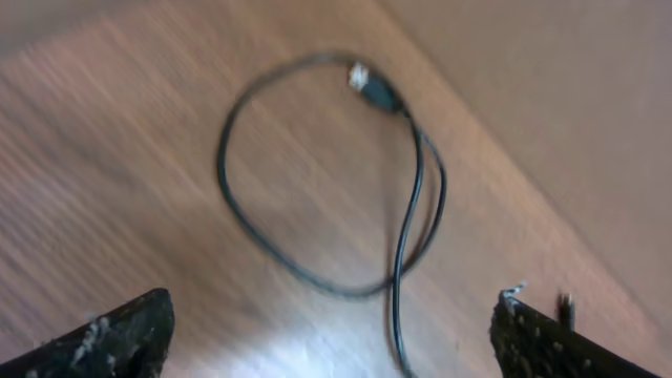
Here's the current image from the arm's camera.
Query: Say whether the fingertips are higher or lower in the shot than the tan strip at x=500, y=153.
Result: The fingertips are lower in the shot.
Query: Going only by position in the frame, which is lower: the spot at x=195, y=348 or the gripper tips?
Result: In the frame, the spot at x=195, y=348 appears lower than the gripper tips.
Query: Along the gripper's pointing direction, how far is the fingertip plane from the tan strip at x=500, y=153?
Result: Measured along the approach axis, the fingertips are short of the tan strip at x=500, y=153 by 0.236 m.
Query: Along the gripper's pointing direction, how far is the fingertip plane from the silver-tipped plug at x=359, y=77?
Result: Measured along the approach axis, the fingertips are short of the silver-tipped plug at x=359, y=77 by 0.227 m.
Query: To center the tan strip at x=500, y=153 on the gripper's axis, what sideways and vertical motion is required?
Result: Aligning the claw with the tan strip at x=500, y=153 in the gripper frame takes 0.155 m right and 0.040 m down.
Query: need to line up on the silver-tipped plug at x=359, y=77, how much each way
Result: The gripper is lined up with the silver-tipped plug at x=359, y=77 once it moves 0.019 m right and 0.031 m up.
